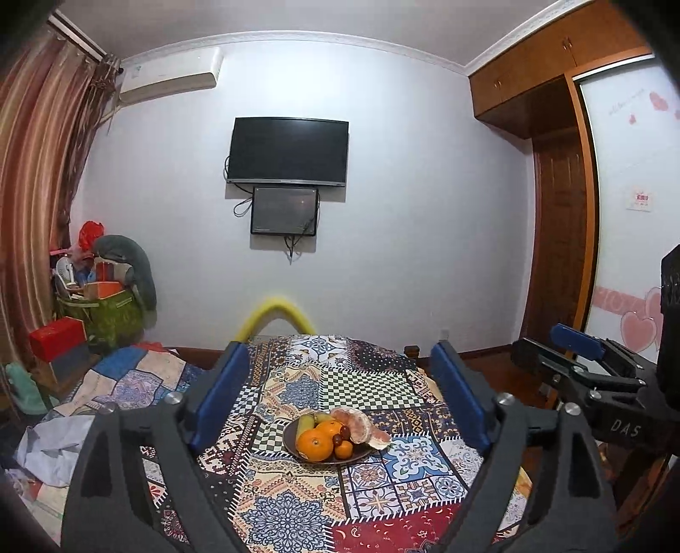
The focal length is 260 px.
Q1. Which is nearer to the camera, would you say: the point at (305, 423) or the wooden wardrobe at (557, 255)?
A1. the point at (305, 423)

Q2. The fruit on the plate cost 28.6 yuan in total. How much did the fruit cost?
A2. The fruit cost 28.6 yuan.

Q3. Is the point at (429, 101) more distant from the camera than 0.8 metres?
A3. yes

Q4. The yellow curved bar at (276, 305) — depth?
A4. roughly 1.60 metres

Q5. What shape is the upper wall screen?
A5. The upper wall screen is rectangular.

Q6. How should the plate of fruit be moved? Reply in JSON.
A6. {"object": "plate of fruit", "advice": "Keep it level and move slowly so the round fruit doesn't roll off."}

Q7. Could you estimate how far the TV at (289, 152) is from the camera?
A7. roughly 1.42 metres

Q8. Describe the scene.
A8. A room with pale walls has a large surface covered by a colourful patchwork cloth, with a plate of fruit on it. Two dark screens hang on the far wall, with an air conditioner up to the left. There are curtains and a pile of belongings on the left, and wooden cabinets on the right.

